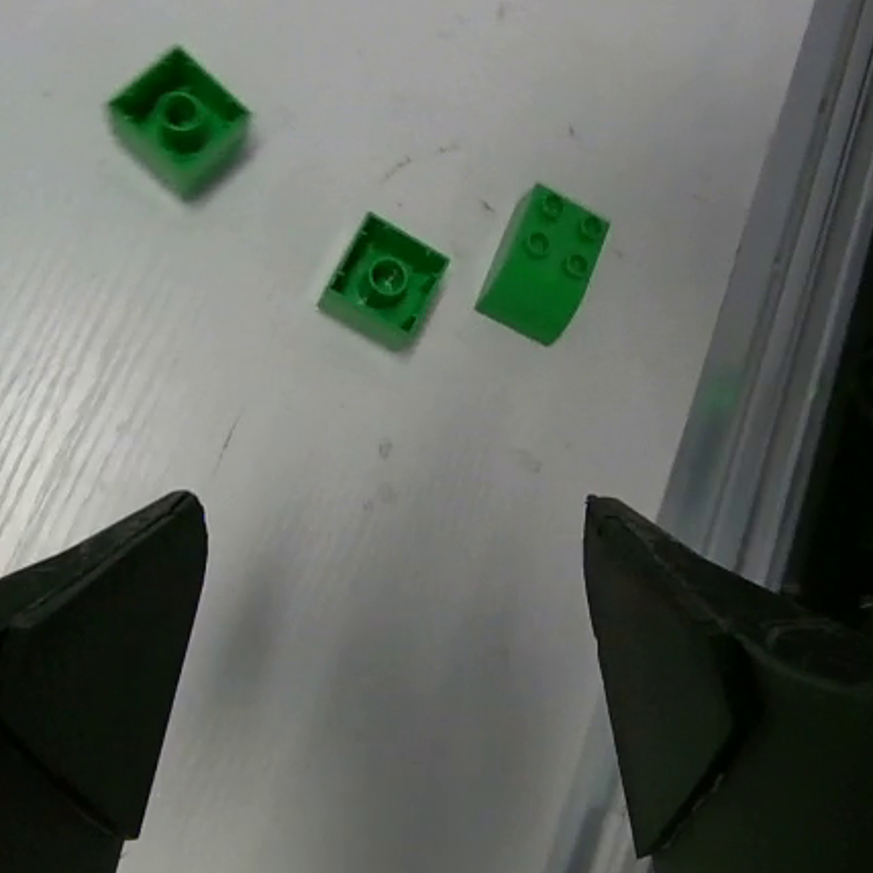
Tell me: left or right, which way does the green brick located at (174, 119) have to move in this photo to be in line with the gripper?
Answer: right
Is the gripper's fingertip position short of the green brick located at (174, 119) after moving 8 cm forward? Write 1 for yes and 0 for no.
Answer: 1
